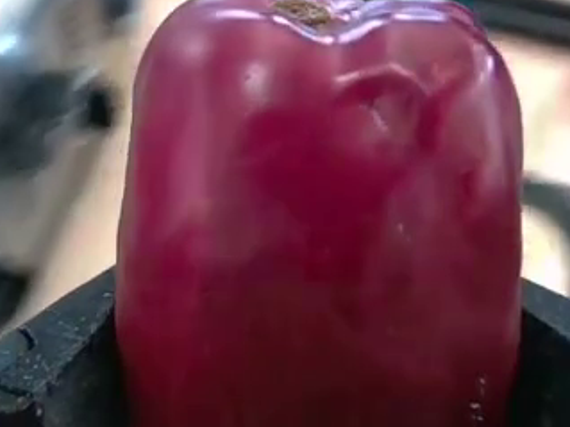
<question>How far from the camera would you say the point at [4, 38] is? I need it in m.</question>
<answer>around 0.277 metres</answer>
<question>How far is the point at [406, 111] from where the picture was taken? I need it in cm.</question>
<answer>around 6.8 centimetres</answer>
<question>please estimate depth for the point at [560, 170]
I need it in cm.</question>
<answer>around 53.6 centimetres</answer>
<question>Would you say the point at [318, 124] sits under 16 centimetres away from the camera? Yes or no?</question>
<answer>yes</answer>
